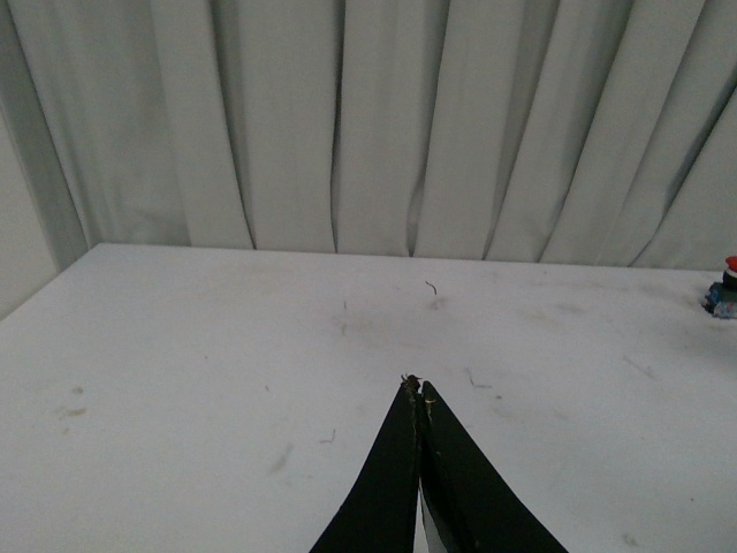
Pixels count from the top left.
Between point (622, 77) and point (373, 244), the one that lies farther from the camera is point (373, 244).
The scene depth at point (291, 379) is 46.8 centimeters.
For point (485, 418) versus point (303, 494), the deeper object is point (485, 418).
From the lens, point (337, 393) is about 45.4 centimeters away.
A string stretched from point (337, 393) to point (622, 77) would measure 47.8 centimeters.
